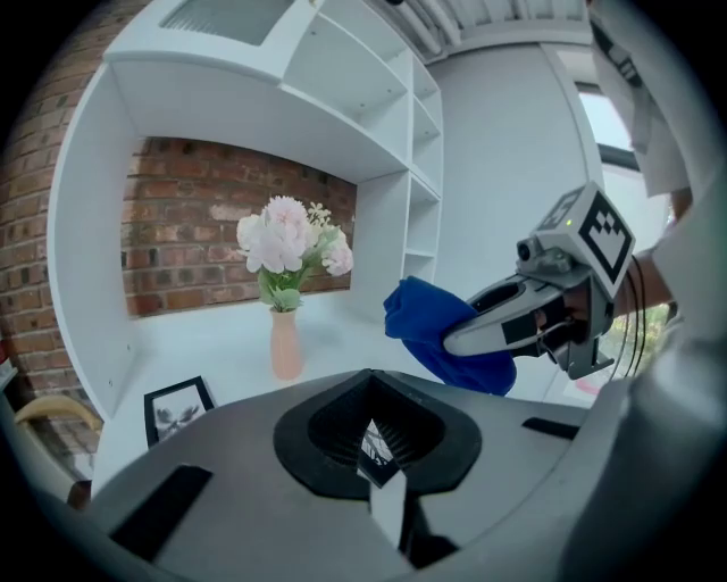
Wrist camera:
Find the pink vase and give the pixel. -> 286,344
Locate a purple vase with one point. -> I don't see any purple vase in this image.
